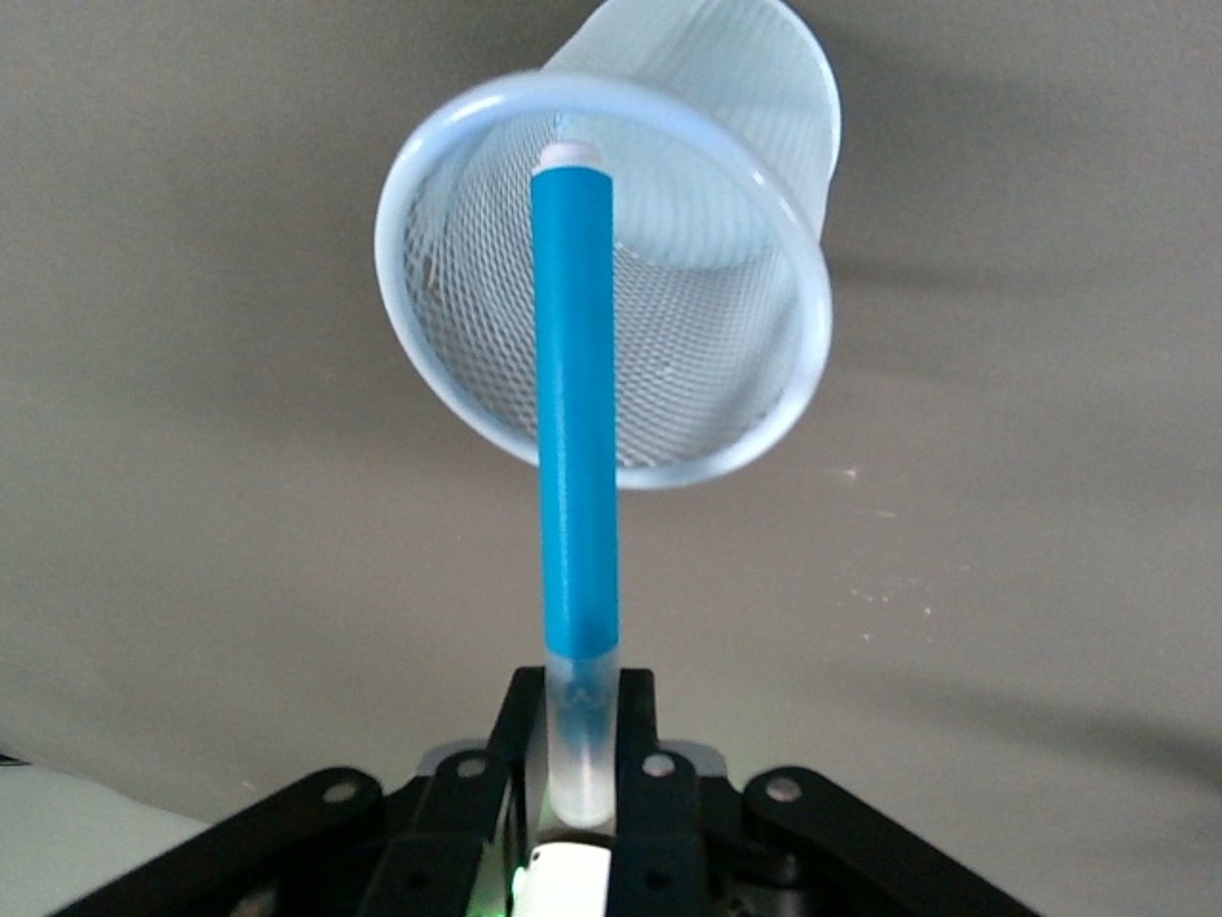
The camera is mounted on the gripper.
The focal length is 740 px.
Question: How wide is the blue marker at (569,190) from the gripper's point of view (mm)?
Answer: 13

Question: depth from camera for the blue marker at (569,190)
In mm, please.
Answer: 117

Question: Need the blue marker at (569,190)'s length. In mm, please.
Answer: 128

